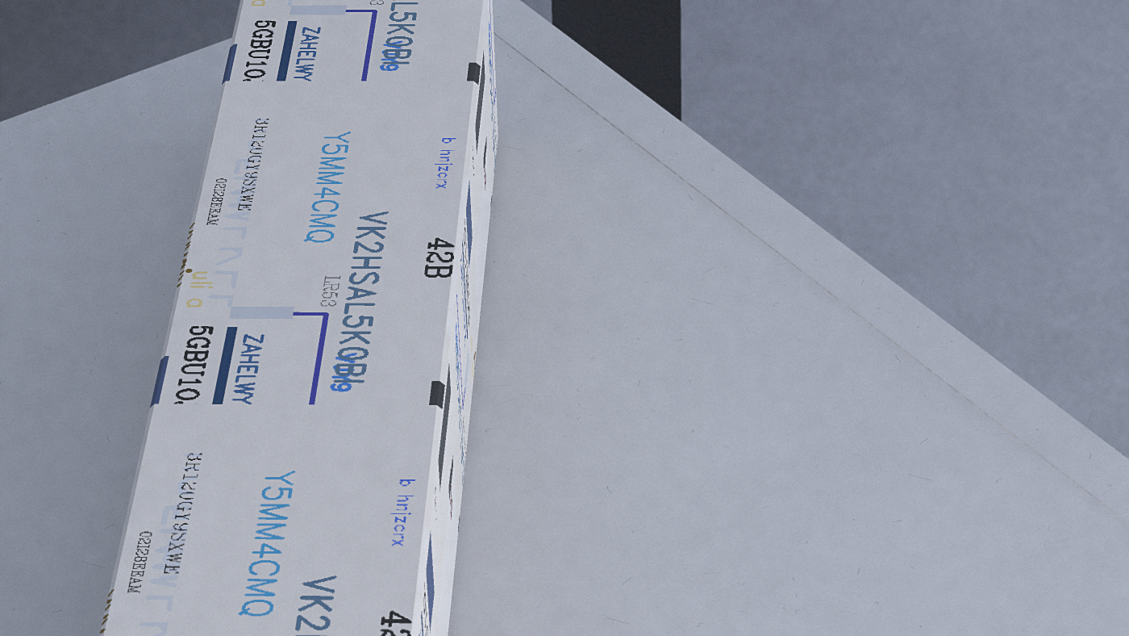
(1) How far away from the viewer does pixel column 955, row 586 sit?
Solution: 54.5 cm
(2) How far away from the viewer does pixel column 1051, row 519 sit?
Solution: 55.7 cm
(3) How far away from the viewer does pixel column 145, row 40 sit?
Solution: 283.7 cm
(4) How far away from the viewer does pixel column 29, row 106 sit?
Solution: 276.0 cm
